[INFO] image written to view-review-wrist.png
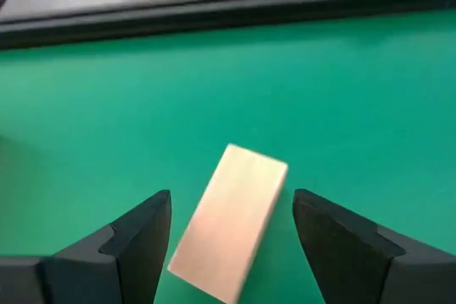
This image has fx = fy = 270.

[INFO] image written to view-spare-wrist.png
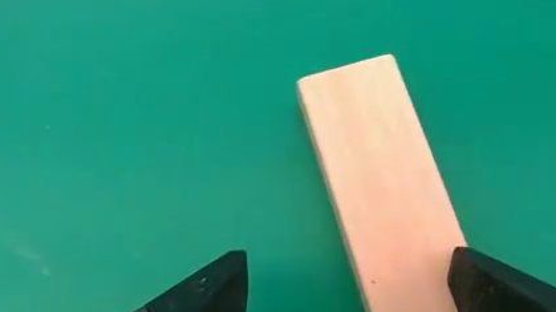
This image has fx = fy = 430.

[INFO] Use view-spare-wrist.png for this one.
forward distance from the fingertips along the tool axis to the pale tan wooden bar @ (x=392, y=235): 1 centimetre
